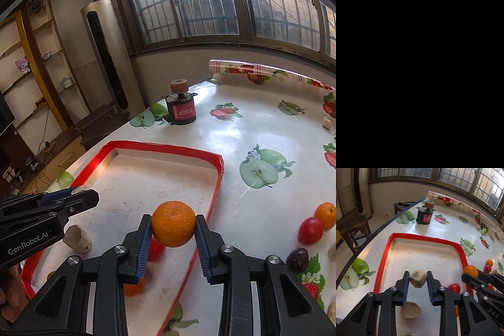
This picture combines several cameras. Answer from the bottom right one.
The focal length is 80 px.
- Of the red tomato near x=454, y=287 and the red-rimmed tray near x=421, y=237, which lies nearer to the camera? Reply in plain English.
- Of the two, the red tomato near x=454, y=287 and the red-rimmed tray near x=421, y=237, the one nearest the camera is the red tomato.
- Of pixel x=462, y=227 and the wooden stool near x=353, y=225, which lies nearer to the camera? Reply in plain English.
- Of the two, pixel x=462, y=227 and the wooden stool near x=353, y=225, the one nearest the camera is pixel x=462, y=227.
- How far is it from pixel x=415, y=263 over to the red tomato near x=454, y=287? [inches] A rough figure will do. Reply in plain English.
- The 3D distance between pixel x=415, y=263 and the red tomato near x=454, y=287 comes to 4 in.
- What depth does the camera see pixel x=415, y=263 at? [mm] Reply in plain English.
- Pixel x=415, y=263 is at a depth of 188 mm.
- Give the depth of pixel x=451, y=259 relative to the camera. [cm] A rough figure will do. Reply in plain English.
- The z-distance from the camera to pixel x=451, y=259 is 21 cm.
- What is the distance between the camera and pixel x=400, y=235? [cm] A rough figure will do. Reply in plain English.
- Pixel x=400, y=235 appears at a camera distance of 20 cm.
